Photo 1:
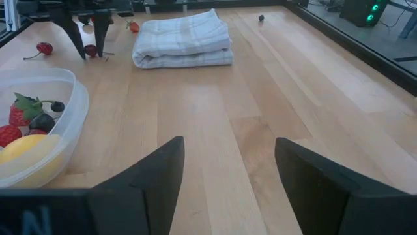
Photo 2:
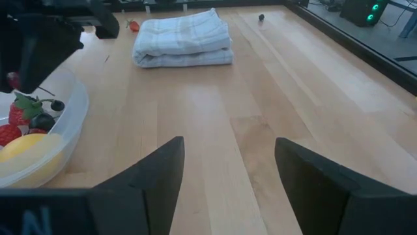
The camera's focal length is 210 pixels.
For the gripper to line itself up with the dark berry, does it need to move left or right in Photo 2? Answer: left
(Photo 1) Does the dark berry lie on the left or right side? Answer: left
